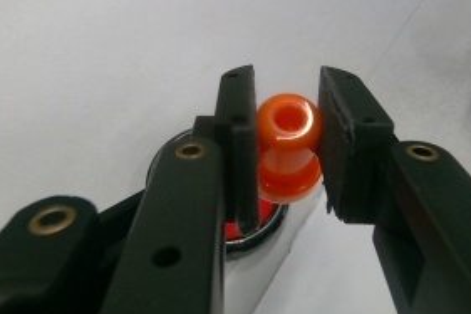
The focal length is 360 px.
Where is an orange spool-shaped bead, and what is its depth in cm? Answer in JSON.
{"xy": [287, 115], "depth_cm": 10.4}
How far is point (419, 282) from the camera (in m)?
0.063
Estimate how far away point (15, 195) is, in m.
0.160
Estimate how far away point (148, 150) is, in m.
0.187
